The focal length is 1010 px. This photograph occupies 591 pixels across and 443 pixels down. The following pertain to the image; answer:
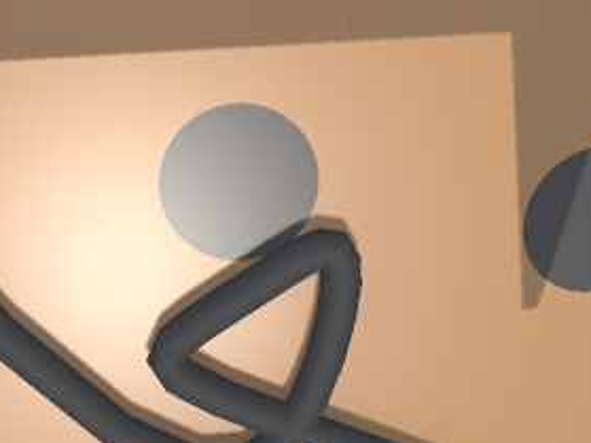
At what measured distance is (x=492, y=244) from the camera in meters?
0.17

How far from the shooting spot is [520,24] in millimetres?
157

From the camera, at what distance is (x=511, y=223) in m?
0.17

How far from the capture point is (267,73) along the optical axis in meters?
0.15

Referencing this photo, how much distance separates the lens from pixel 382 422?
6.83 inches

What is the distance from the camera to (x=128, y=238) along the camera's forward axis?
0.16m
